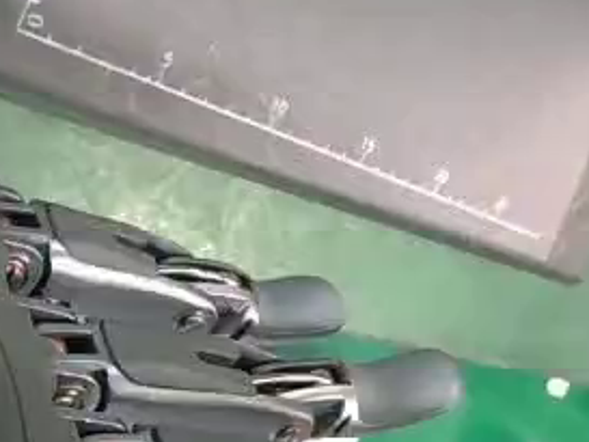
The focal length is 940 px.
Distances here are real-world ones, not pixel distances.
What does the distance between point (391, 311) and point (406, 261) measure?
0.028 m

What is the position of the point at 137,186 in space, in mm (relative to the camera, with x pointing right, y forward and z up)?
(-61, 379, 14)

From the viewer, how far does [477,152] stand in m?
0.433

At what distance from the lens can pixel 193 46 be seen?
12.92 inches

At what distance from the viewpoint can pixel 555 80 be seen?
17.69 inches

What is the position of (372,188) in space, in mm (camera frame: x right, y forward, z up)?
(34, 402, 14)

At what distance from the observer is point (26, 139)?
34.6 cm

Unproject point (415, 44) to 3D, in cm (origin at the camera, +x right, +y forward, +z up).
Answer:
(5.1, 38.7, 7.5)

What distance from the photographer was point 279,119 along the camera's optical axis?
0.360 metres

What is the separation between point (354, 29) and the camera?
36.6cm

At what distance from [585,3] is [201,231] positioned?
0.217 m

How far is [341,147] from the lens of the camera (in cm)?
38.4

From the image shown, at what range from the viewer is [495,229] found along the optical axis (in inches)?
18.24

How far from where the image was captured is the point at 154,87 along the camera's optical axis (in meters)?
0.326

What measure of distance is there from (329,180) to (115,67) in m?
0.108

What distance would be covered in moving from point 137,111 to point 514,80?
19.2 cm
